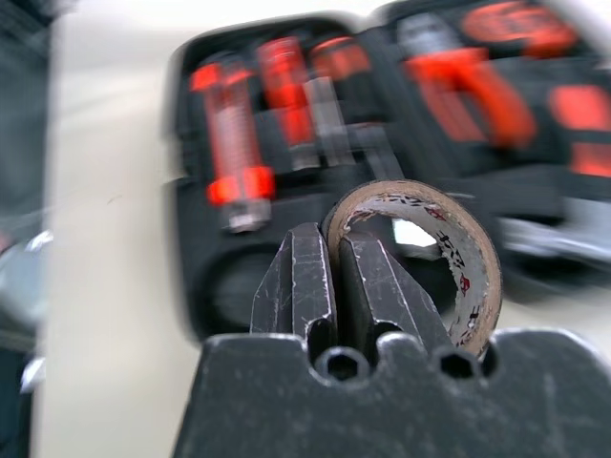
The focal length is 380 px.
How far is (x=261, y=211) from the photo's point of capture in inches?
8.10

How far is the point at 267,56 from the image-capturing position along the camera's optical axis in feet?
0.898

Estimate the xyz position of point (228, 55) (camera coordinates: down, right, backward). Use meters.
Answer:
(-0.127, -0.054, -0.281)

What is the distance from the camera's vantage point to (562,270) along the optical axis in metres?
0.180

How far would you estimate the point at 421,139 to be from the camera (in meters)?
0.218

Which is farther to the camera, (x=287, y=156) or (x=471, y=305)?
(x=287, y=156)

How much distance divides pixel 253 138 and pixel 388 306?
0.612ft

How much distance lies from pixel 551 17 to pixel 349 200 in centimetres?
27.4

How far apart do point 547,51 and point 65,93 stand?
0.363 m

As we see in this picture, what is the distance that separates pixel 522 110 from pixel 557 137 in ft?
0.083

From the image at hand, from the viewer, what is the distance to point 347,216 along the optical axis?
0.320ft

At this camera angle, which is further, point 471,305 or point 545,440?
point 471,305

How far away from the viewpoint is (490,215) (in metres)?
0.190

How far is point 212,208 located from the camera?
20.6 cm

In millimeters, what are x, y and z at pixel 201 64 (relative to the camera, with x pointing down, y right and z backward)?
(-117, -71, -271)

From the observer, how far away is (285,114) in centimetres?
24.2

